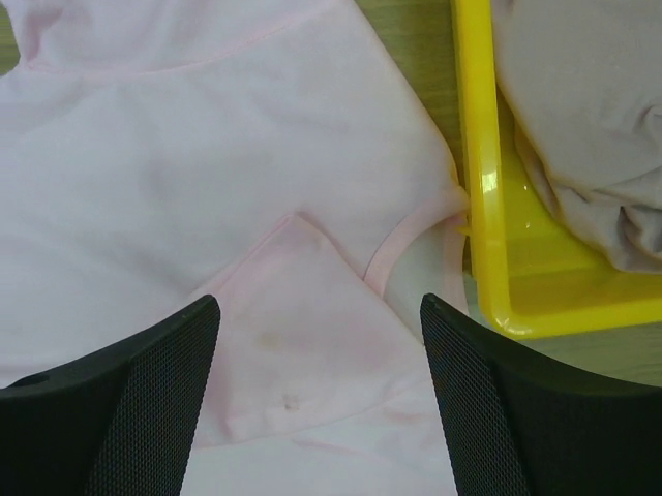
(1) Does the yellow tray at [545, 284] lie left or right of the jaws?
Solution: right
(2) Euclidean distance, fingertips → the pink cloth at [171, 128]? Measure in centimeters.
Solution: roughly 15.0 cm
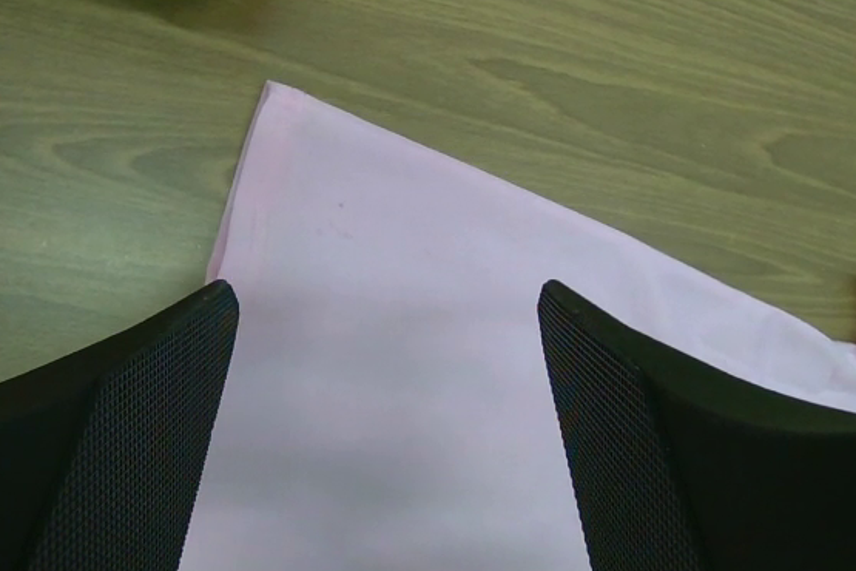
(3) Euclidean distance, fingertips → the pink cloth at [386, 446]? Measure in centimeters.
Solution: roughly 13.2 cm
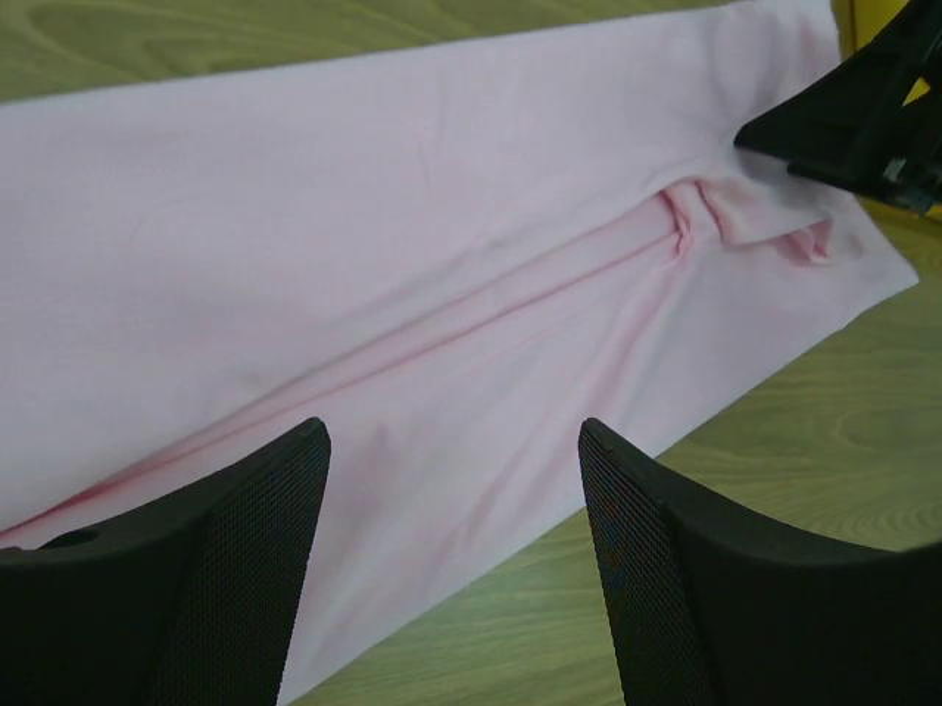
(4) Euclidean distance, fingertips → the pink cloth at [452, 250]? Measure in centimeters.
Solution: roughly 13.7 cm
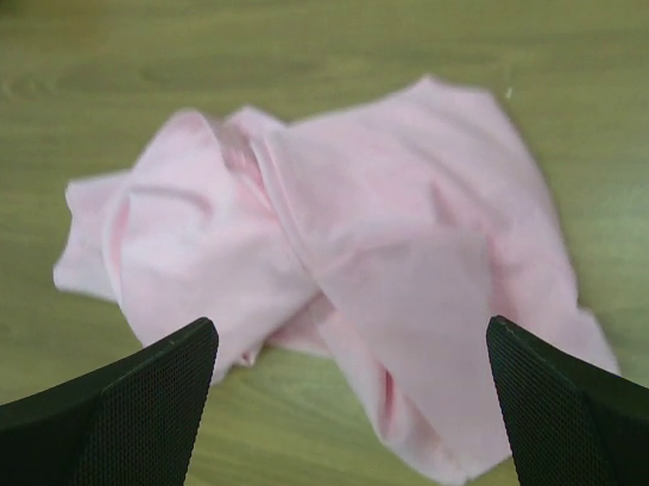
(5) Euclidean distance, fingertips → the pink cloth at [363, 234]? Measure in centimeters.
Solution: roughly 8.5 cm
